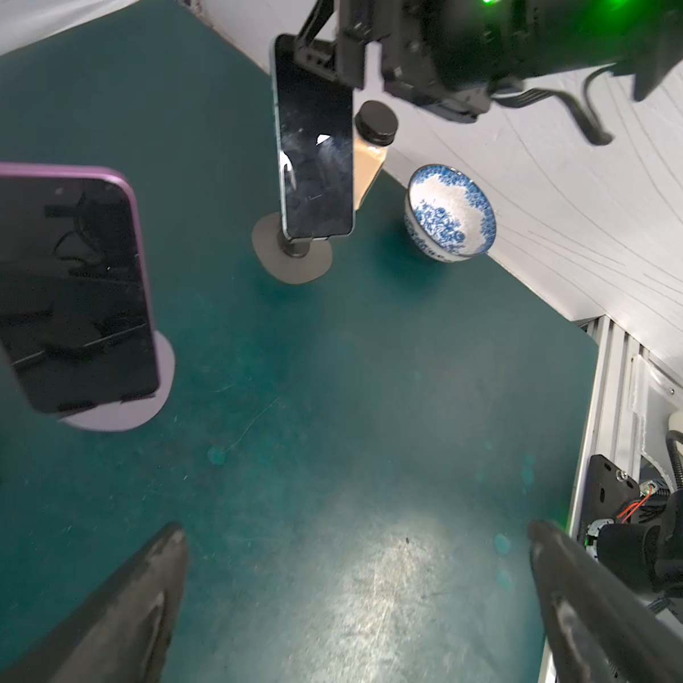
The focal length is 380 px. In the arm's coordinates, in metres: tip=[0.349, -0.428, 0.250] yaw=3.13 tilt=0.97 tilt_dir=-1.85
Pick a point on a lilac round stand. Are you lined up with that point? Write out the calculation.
Lilac round stand: pixel (119, 416)
Spot straight below the gripper: (241, 538)
Gap right in the image: about -0.100 m
Gap up in the image: about 0.078 m
Image right, in the arm's axes = (cos(yaw), sin(yaw)) = (cos(3.13), sin(3.13)) = (-1.000, 0.012)
Image up, in the arm's axes = (-sin(yaw), cos(yaw)) = (-0.012, -1.000)
Move = gap right * image right + gap up * image up = -0.100 * (-1.000, 0.012) + 0.078 * (-0.012, -1.000) = (0.099, -0.079) m
New position = tip + move = (0.349, -0.428) + (0.099, -0.079) = (0.448, -0.507) m
Length of the move = sqrt(0.099^2 + (-0.079)^2) = 0.127 m
Lined up (within 0.02 m)? 0.127 >= 0.02, so no
